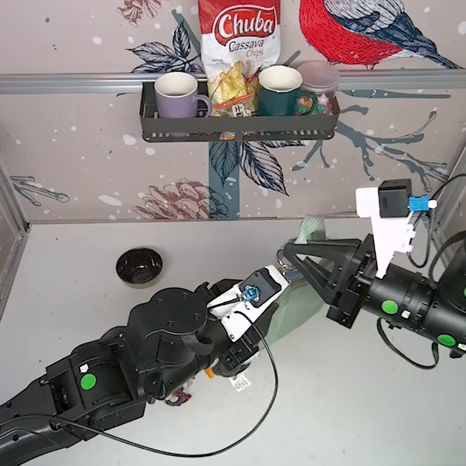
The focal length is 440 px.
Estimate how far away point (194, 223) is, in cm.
131.0
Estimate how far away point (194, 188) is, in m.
1.22
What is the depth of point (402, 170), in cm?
119.3
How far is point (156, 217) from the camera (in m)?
1.26
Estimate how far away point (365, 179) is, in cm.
122.1
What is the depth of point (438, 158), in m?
1.17
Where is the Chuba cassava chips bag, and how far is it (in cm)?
(236, 44), 80.8 cm
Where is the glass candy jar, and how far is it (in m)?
(321, 77), 0.859 m
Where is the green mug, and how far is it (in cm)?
(280, 92), 81.2 cm
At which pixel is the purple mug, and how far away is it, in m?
(177, 95), 0.817 m
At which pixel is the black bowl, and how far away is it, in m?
(133, 264), 1.076 m
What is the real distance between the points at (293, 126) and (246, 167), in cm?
30.0
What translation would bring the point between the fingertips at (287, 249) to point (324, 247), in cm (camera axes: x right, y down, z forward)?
3.5, -0.2, -2.8
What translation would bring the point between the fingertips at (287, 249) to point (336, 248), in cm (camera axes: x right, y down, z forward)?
4.5, 0.0, -3.7
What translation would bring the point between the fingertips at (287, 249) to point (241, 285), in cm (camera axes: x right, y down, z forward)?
-5.6, 3.8, -4.3
